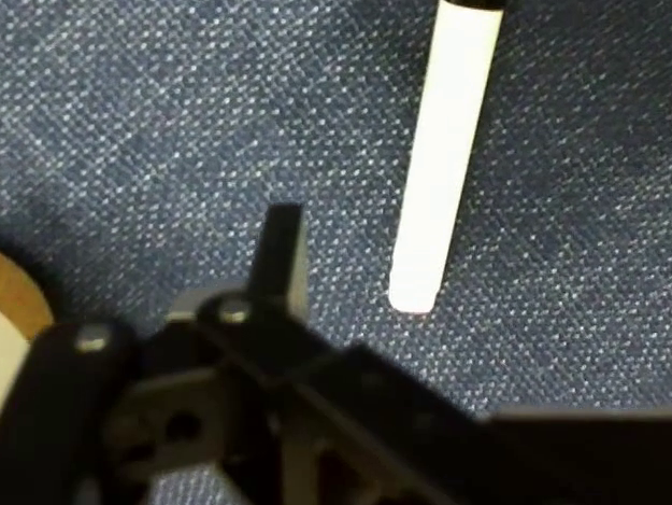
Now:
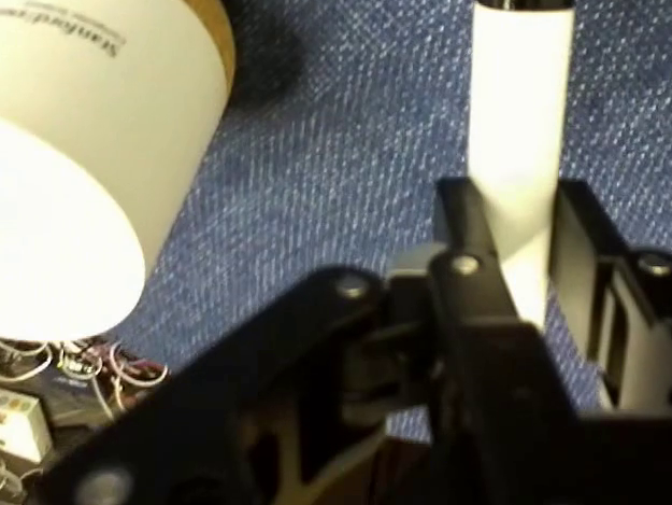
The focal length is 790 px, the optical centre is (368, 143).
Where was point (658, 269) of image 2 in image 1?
on the gripper
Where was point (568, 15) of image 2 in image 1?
moved
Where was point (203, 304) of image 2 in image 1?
out of view
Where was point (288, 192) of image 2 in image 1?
hidden
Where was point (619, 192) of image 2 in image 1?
hidden
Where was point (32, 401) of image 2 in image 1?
out of view
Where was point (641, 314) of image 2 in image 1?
on the gripper
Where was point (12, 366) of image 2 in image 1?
out of view
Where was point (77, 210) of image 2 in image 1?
out of view
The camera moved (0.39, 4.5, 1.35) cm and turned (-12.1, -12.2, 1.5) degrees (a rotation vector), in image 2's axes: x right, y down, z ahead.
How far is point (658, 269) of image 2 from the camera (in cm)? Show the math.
In image 1: it moves with the camera, so can't triangulate
Estimated depth ~ 12.6 cm
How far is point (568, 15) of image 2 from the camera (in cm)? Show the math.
In image 1: it moved, so can't triangulate
Estimated depth ~ 14.6 cm
